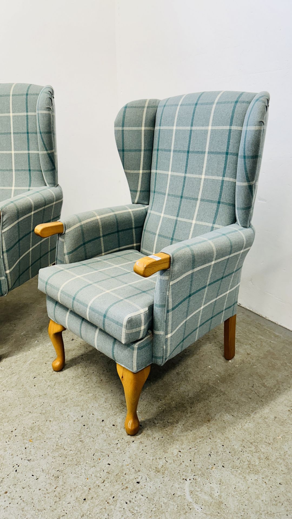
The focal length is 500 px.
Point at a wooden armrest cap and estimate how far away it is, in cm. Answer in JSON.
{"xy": [152, 264], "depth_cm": 136.1}
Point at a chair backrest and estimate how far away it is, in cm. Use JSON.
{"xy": [193, 161], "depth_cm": 183.6}
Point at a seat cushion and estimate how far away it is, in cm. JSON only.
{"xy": [105, 292], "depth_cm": 158.2}
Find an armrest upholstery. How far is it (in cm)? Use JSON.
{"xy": [198, 288], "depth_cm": 156.3}
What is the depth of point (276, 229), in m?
2.12
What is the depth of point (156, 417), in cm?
166.4
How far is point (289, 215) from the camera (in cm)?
206.1
